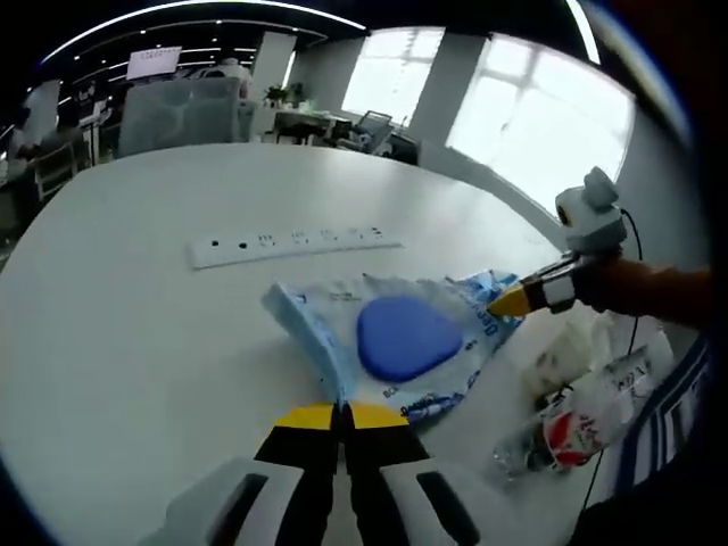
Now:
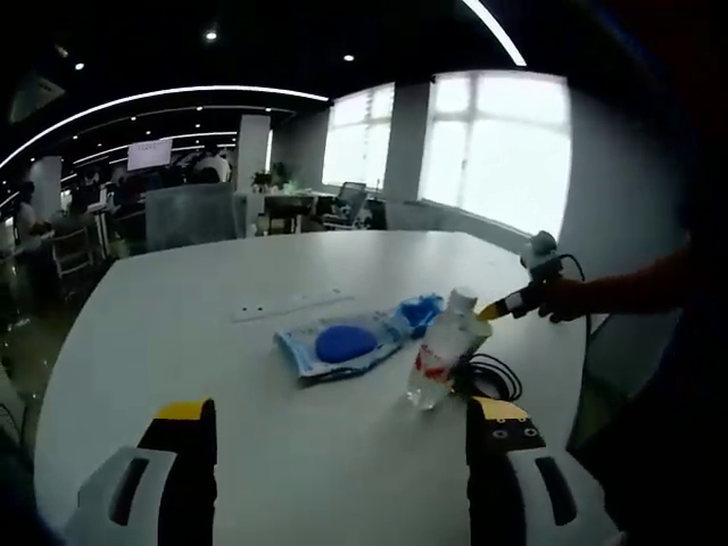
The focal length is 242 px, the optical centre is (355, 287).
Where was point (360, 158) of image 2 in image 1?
[389, 92]
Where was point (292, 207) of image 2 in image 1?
[306, 126]
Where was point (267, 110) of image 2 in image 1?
[294, 30]
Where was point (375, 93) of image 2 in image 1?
[421, 33]
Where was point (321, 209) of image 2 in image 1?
[337, 134]
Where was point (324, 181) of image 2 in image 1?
[345, 107]
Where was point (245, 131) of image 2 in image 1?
[265, 48]
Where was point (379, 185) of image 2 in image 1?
[405, 123]
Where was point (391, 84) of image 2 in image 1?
[441, 29]
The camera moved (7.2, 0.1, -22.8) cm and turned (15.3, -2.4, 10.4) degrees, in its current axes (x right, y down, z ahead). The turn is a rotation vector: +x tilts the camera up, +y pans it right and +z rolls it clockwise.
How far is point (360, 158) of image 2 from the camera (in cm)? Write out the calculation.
Same point in image 1: (389, 92)
Lens distortion: too large to triangulate
Estimated depth ≈ 322.2 cm
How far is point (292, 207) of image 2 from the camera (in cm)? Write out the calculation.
Same point in image 1: (306, 126)
Lens distortion: too large to triangulate
Estimated depth ≈ 288.3 cm
